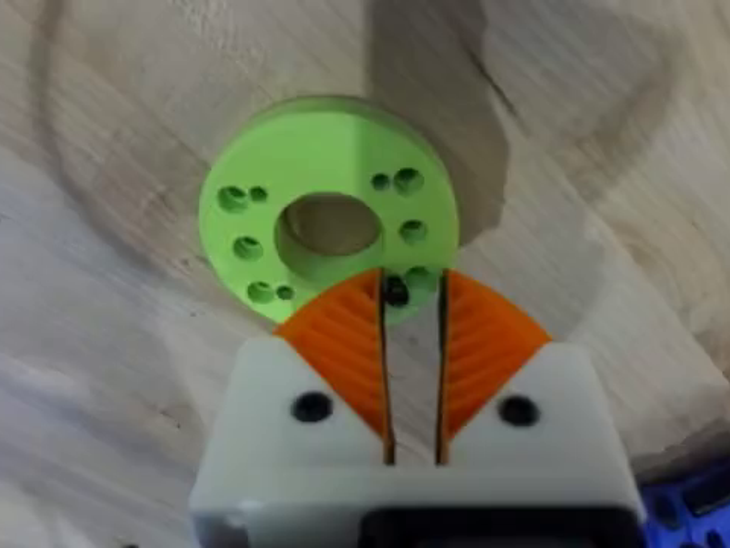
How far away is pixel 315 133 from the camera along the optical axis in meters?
0.17

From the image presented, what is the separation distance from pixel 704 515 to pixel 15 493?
0.36 m

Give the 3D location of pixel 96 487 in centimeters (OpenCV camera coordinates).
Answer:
(-14.4, 11.5, 31.1)

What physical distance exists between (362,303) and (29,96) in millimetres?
126

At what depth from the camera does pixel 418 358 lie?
250 millimetres

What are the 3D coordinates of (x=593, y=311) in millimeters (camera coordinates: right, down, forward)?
(98, 16, 234)

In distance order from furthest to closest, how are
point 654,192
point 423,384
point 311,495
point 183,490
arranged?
point 183,490 > point 423,384 > point 654,192 > point 311,495

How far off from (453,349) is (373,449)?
0.05 metres

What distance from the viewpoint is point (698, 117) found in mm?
185

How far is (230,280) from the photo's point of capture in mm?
202

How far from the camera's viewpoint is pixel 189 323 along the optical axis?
24.1 cm

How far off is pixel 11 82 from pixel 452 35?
140 millimetres

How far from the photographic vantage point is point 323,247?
21.3 cm

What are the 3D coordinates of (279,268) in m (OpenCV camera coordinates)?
(-0.030, -0.002, 0.198)

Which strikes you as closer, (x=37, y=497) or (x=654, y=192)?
(x=654, y=192)

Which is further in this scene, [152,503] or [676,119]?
[152,503]

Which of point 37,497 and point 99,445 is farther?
point 37,497

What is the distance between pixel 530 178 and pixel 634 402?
0.14 metres

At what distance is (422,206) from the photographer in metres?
0.18

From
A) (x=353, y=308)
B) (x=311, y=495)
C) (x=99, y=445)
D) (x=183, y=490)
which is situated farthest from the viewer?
(x=183, y=490)

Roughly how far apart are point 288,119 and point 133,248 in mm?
90

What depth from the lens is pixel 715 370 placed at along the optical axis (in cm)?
25.4

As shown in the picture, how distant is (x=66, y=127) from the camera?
0.19 meters
